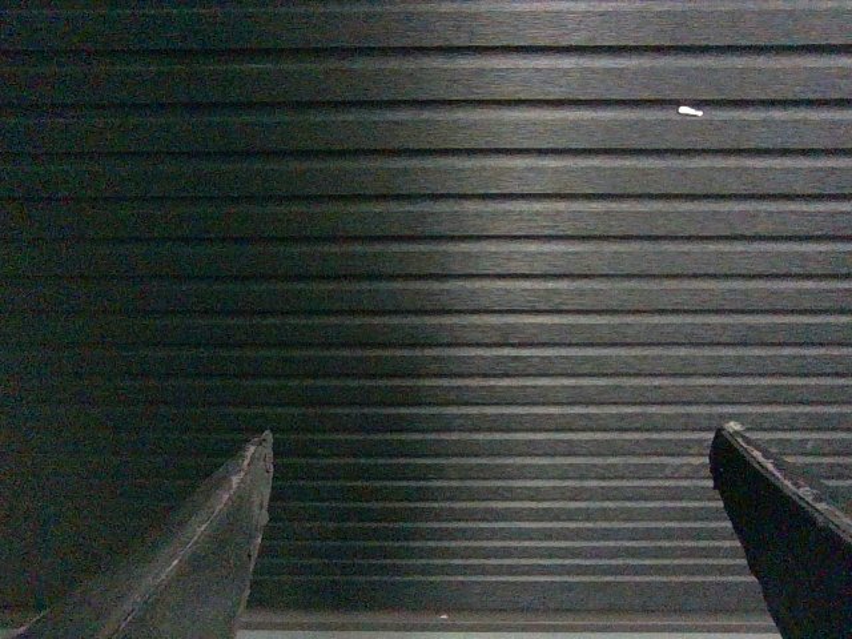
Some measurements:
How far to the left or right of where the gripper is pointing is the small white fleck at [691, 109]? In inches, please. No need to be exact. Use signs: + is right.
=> 4
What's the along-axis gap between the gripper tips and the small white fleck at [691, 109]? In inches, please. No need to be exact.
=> 8
